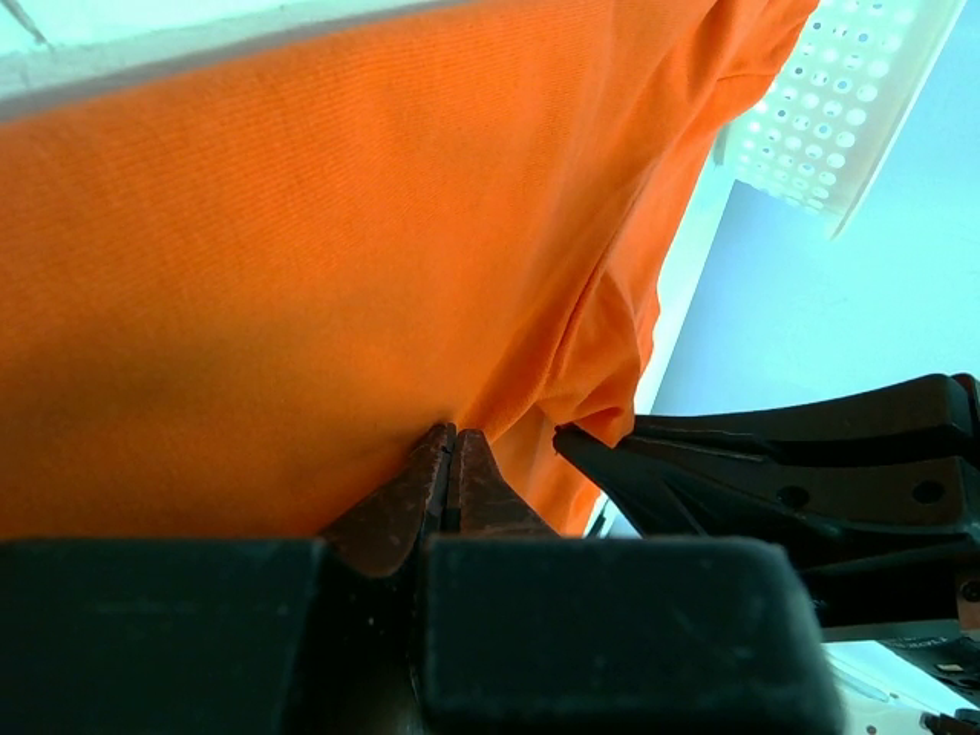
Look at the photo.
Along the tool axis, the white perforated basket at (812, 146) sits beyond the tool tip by 0.242m.
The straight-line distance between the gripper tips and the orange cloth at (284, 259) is 0.081m.
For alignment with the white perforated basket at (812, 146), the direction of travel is right.
